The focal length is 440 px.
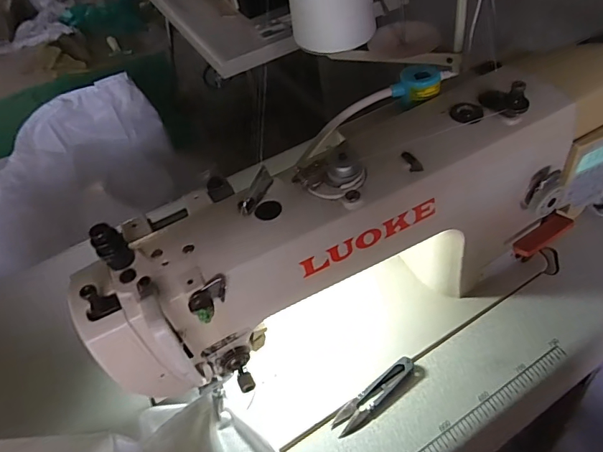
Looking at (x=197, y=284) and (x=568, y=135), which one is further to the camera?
(x=568, y=135)

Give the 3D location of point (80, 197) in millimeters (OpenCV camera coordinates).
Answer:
(-652, -85, 1412)

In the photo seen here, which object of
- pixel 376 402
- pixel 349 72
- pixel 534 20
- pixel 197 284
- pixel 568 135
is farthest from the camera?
pixel 349 72

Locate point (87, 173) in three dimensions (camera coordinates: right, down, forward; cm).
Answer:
(-70.8, -17.8, 158.0)

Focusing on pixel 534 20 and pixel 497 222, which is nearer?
pixel 497 222

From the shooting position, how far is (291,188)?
1.184 ft

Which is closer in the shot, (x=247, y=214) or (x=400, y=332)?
(x=247, y=214)

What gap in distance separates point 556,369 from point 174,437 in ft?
1.302

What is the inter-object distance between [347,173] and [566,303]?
0.329m

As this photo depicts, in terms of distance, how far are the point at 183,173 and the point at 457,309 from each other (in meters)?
1.287

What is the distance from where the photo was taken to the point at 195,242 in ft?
1.111

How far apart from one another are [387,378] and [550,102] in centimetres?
32.0

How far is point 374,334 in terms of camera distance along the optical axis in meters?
0.513

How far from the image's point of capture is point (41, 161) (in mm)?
1635

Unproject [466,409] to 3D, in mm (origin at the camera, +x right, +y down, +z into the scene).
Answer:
(168, 186, 432)

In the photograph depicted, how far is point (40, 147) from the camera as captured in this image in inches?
64.42

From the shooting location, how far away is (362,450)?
1.403 feet

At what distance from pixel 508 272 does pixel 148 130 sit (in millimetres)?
1406

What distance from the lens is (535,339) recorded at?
0.469 m

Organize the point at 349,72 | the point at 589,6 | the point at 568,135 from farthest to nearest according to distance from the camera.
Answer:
the point at 349,72
the point at 589,6
the point at 568,135

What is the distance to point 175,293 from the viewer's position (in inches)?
12.43

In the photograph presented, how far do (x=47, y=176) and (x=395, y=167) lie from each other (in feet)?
5.232

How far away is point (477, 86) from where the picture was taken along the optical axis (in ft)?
1.361
